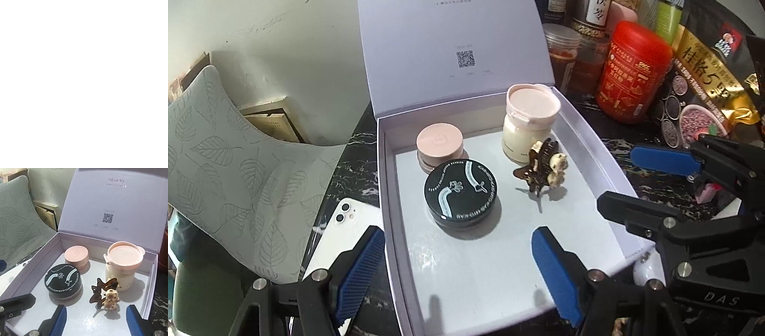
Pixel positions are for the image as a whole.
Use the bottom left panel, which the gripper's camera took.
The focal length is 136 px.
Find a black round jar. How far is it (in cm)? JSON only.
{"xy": [64, 283], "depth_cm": 22.8}
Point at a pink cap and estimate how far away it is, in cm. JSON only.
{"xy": [123, 265], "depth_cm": 19.5}
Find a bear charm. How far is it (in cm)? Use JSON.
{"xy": [107, 294], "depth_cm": 19.0}
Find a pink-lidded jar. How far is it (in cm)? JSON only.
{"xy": [76, 254], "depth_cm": 27.2}
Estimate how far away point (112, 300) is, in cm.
19.2
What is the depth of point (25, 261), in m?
0.312
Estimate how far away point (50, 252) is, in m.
0.291
